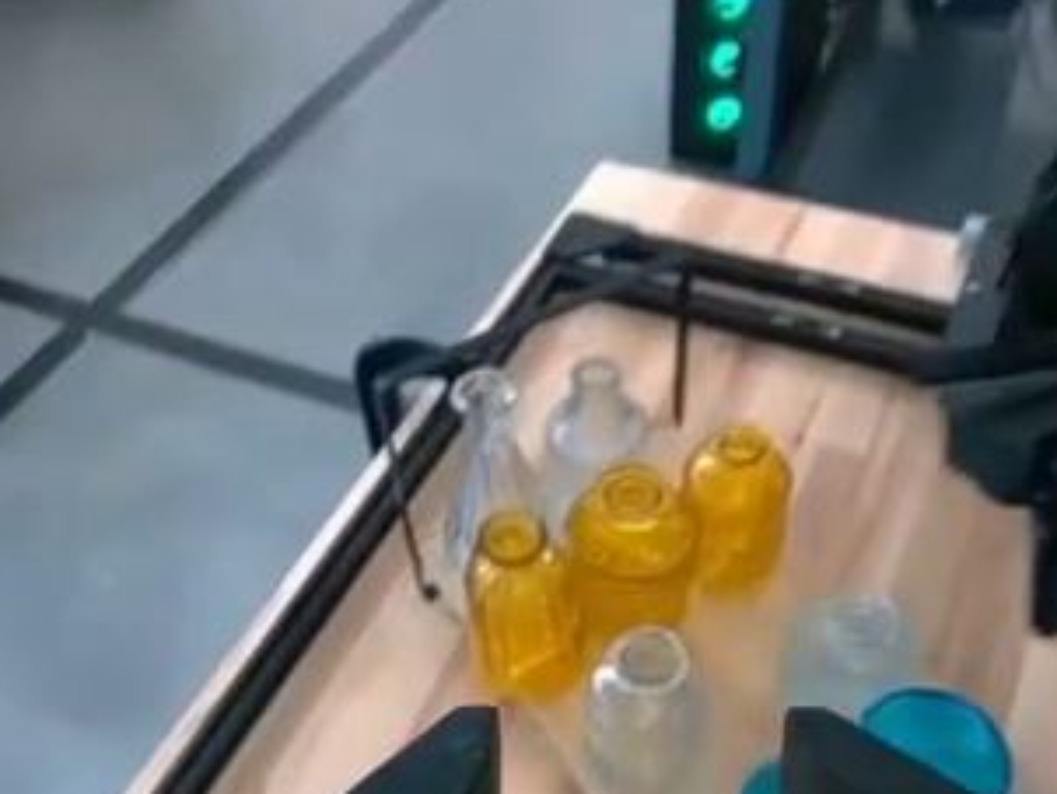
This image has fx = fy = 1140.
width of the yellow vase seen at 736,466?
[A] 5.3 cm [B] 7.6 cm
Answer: A
